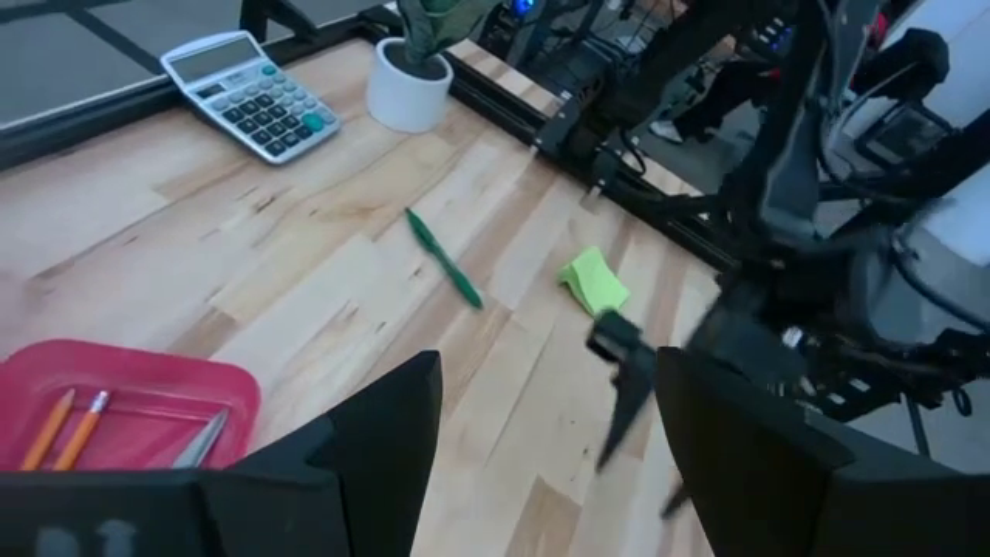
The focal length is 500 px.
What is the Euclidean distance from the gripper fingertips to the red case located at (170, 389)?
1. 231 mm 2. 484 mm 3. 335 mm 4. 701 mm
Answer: 3.
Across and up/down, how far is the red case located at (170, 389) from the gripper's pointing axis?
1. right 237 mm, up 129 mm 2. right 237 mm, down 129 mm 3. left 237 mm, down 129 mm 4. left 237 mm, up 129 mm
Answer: 3.
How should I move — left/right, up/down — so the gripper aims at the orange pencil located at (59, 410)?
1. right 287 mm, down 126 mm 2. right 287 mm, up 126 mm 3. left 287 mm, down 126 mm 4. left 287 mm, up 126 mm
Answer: 3.
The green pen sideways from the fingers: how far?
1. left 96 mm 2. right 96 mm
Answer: 1.
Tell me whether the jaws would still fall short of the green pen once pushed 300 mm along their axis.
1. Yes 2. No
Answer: 1.
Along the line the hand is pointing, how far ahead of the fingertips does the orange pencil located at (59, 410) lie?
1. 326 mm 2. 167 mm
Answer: 2.
